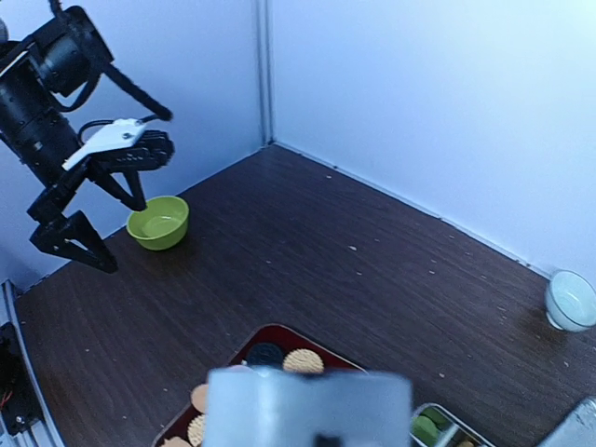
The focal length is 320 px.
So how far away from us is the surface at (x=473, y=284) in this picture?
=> The camera is 46.3 centimeters from the surface at (x=473, y=284).
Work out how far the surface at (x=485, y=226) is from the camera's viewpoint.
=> Depth: 54.2 centimeters.
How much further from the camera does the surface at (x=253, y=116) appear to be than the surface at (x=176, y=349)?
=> 39.4 centimeters more distance.
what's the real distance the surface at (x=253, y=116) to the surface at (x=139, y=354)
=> Around 61.1 centimeters, point to point.
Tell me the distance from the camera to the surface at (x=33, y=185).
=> Around 41.2 centimeters.
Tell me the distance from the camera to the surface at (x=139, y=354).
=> Around 36.5 centimeters.
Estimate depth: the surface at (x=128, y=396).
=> Somewhere near 31.8 centimeters.
